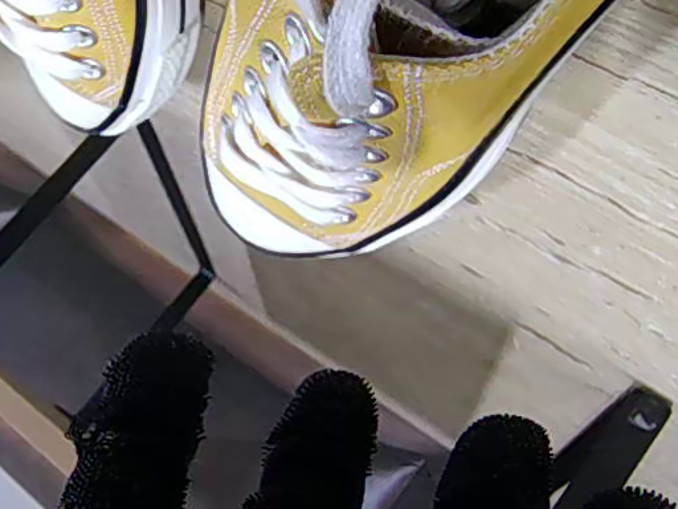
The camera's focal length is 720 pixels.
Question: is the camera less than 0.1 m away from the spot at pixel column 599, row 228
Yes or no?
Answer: No

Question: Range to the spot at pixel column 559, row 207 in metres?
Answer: 0.234 m

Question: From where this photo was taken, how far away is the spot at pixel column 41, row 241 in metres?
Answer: 0.597 m

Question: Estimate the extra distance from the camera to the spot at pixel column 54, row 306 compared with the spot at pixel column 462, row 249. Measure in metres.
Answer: 0.283 m

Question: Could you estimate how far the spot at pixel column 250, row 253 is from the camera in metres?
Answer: 0.445 m

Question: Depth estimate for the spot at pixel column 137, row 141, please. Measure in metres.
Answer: 0.419 m

